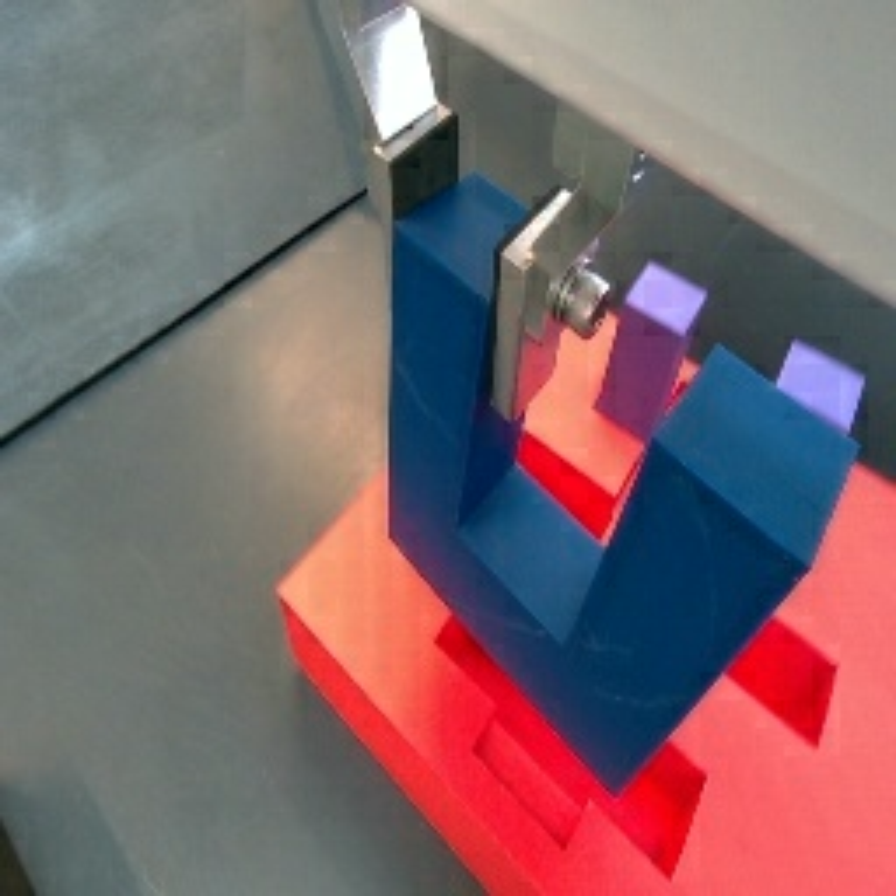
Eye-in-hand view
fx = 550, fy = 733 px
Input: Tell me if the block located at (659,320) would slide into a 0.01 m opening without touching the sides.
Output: no
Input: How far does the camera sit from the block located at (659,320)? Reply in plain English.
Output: The block located at (659,320) lies at roughly 0.249 m from the camera.
